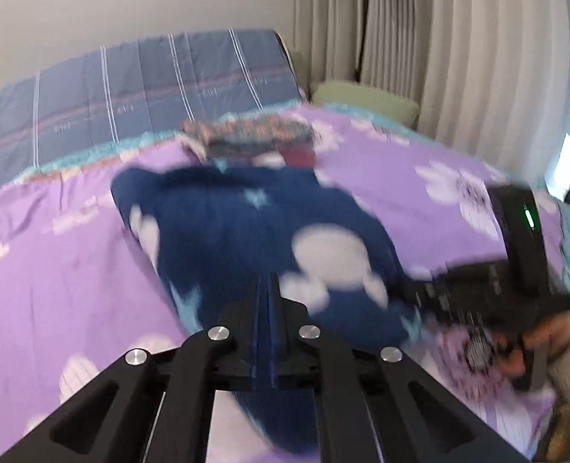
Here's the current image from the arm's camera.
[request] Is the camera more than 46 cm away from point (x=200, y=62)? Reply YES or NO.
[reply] YES.
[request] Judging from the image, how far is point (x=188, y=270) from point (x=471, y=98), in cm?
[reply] 125.1 cm.
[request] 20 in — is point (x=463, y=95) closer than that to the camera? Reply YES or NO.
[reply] NO.
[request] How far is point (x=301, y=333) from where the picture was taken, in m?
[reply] 0.077 m.
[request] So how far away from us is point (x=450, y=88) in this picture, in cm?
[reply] 88.3 cm.
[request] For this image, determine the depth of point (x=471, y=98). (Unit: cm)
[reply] 82.5 cm.
